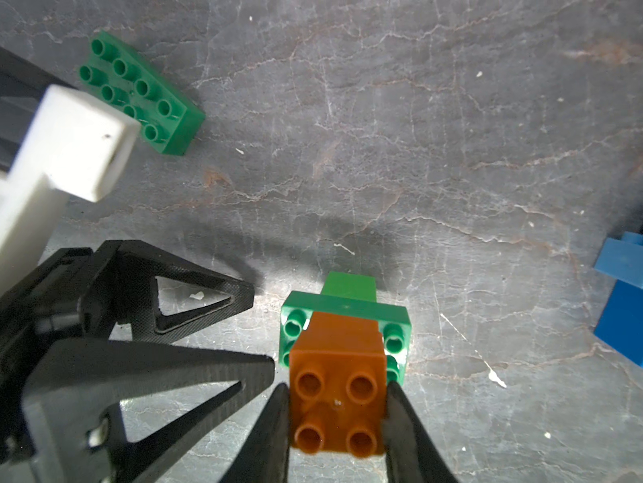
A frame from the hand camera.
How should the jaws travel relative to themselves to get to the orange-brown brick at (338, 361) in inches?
0.0 inches left; 0.7 inches up; 0.1 inches back.
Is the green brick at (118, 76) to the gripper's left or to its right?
Left.
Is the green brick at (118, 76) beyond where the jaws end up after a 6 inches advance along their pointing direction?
No.
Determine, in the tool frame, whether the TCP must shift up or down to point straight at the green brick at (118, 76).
Up.
